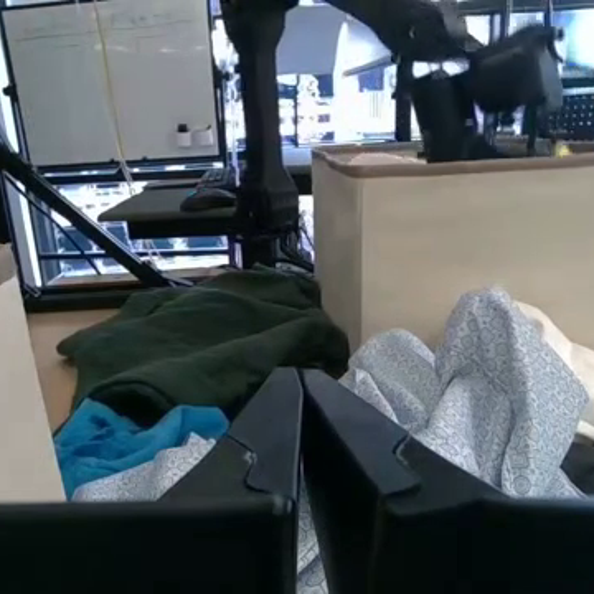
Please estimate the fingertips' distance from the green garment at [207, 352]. Distance is 37.2 centimeters.
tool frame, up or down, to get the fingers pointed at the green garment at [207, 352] Move down.
